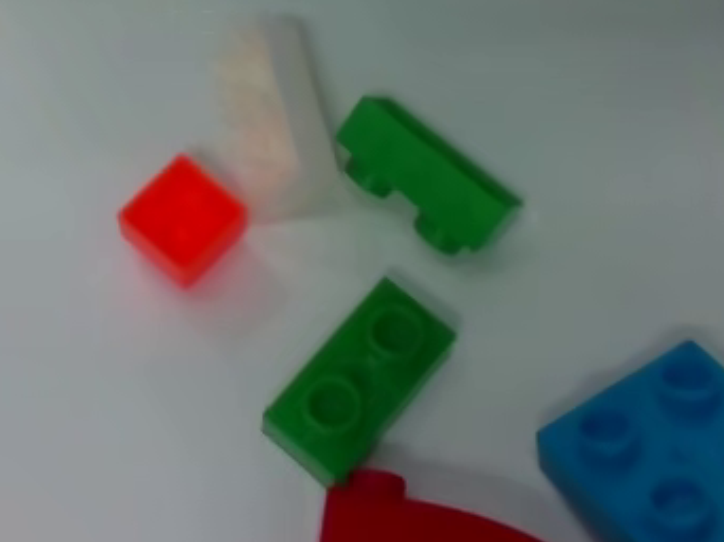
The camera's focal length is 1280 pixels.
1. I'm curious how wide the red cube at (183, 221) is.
Just about 18mm.
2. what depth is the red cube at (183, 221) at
The depth is 216mm.
